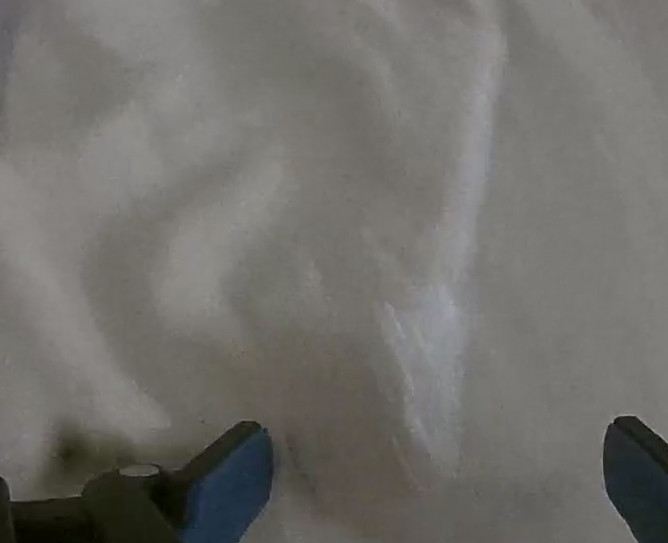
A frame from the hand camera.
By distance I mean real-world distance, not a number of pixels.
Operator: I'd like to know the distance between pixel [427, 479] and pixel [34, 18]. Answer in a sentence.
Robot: A string stretched from pixel [427, 479] to pixel [34, 18] would measure 21.3 cm.
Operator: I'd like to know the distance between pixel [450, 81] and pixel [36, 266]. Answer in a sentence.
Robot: A string stretched from pixel [450, 81] to pixel [36, 266] would measure 14.4 cm.
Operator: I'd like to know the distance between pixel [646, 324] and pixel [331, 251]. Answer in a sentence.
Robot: A string stretched from pixel [646, 324] to pixel [331, 251] would measure 8.9 cm.
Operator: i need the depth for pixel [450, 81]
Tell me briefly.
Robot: The range from the camera to pixel [450, 81] is 24.0 cm.
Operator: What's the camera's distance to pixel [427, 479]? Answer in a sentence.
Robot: From where the picture was taken, pixel [427, 479] is about 16.4 cm away.
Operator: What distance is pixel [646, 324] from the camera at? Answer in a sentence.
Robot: Relative to the camera, pixel [646, 324] sits at a depth of 18.9 cm.
